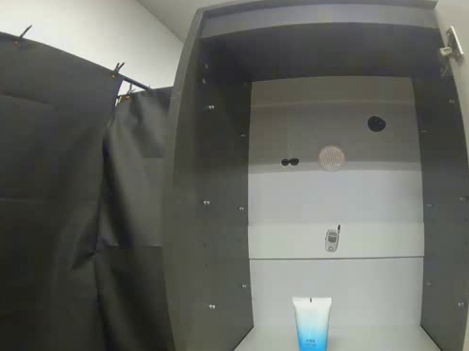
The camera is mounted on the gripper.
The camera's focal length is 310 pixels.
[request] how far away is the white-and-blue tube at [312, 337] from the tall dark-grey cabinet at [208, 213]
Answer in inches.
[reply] 9.4 inches
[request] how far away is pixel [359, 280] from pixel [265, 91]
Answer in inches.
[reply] 20.0 inches
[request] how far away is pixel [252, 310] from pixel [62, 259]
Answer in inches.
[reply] 27.8 inches
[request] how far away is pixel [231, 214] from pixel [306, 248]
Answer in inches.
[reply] 6.4 inches
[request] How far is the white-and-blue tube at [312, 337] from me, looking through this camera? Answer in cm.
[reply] 32.8 centimeters
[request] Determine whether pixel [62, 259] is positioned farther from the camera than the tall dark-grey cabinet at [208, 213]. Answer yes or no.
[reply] Yes
